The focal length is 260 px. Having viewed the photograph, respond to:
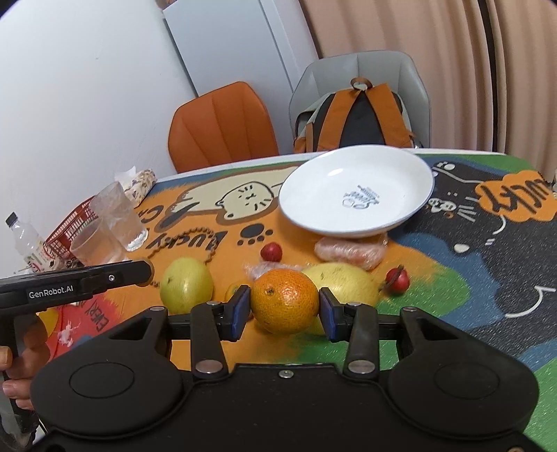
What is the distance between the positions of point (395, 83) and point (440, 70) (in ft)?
2.485

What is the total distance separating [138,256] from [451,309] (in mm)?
491

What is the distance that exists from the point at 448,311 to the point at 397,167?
227 millimetres

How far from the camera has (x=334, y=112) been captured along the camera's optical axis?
696 millimetres

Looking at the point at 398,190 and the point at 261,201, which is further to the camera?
the point at 261,201

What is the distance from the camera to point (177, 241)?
0.424 metres

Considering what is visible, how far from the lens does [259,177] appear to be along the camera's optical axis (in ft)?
1.661

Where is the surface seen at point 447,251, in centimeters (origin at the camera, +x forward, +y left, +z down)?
(24.2, -17.6, 2.4)

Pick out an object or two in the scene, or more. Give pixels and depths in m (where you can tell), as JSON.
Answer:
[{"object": "grey chair", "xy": [359, 73]}, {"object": "orange chair", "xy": [223, 129], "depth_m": 1.085}, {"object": "stem", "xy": [396, 276], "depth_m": 0.216}, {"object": "big yellow fruit", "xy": [345, 282], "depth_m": 0.195}, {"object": "pear", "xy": [186, 285], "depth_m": 0.256}, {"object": "orange mandarin", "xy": [284, 301], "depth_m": 0.123}]

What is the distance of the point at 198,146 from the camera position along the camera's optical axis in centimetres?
110.0

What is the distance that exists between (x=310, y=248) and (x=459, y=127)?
146.5cm

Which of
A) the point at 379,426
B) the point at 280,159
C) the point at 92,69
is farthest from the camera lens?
the point at 92,69

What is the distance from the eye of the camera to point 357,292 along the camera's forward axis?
19.2 centimetres

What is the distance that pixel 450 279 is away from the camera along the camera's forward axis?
0.217 m

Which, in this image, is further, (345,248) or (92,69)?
(92,69)

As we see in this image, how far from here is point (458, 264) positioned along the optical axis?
225 millimetres

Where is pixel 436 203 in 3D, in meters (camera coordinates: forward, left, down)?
(0.301, -0.200, -0.034)

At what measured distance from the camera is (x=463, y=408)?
34 millimetres
